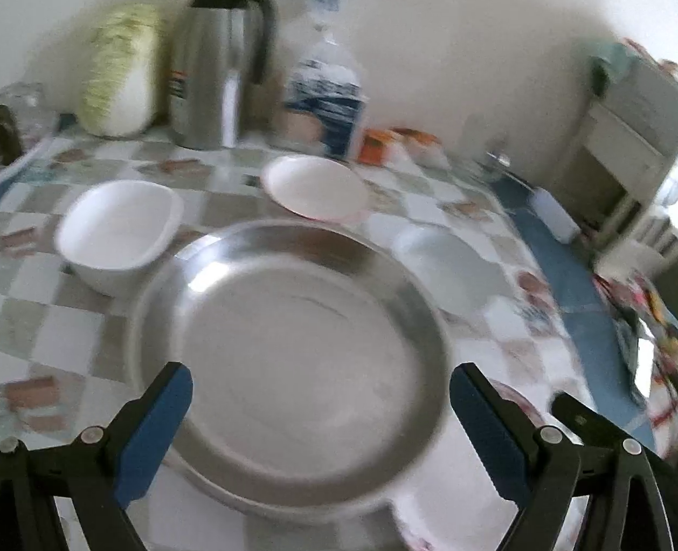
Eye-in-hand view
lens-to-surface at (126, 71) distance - 32 cm
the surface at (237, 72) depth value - 38 cm
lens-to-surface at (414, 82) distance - 52 cm
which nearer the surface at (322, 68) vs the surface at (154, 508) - the surface at (154, 508)
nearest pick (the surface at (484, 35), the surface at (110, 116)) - the surface at (110, 116)
